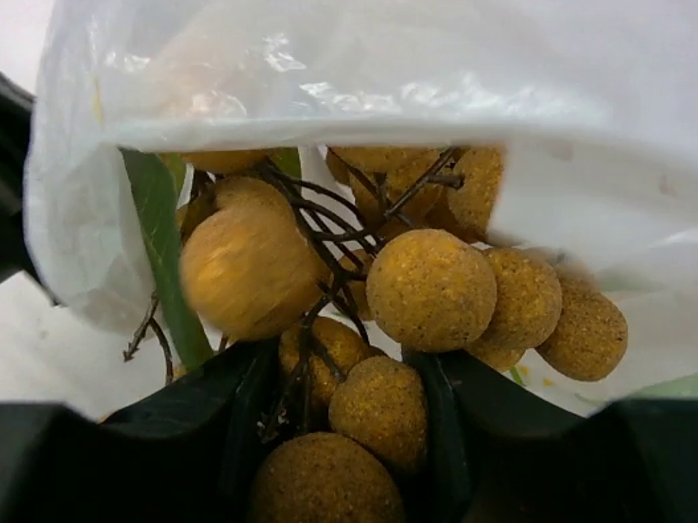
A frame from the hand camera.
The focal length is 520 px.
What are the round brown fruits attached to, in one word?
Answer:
Stems
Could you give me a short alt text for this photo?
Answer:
A dark gripper reaches toward round yellow-brown fruits on thin stems in a white plastic bag.
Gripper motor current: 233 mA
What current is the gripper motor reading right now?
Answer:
The gripper motor current is 233 mA.
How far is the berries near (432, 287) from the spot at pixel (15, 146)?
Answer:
Best guess: 16.8 cm.
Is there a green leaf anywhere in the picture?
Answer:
Yes, there is.
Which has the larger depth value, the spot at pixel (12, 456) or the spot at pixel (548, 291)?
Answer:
The spot at pixel (548, 291), I'd say.
